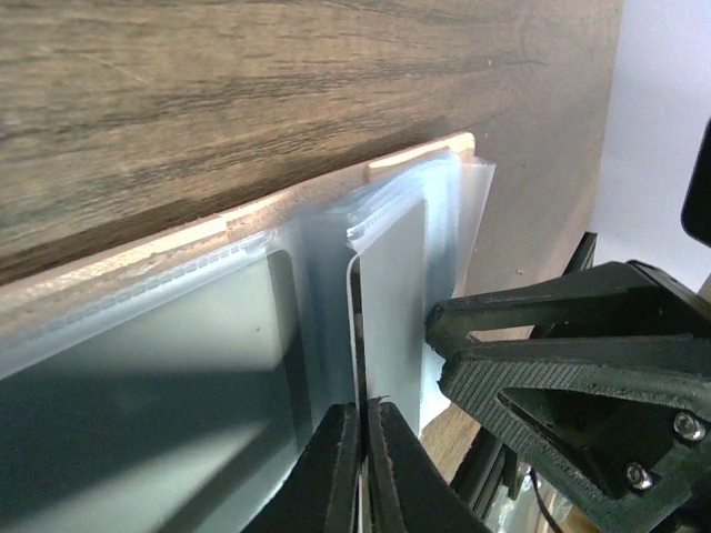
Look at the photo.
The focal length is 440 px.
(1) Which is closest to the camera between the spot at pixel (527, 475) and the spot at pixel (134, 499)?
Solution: The spot at pixel (134, 499) is closer to the camera.
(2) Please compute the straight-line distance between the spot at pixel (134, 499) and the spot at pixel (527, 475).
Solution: It's about 37.5 centimeters.
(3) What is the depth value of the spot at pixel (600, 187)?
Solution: Roughly 57.7 centimeters.
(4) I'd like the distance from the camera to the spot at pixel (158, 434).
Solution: The camera is 6.7 centimeters from the spot at pixel (158, 434).
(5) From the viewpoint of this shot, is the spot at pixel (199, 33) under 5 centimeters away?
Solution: no
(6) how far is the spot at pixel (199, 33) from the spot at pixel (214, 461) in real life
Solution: It's about 7.2 centimeters.
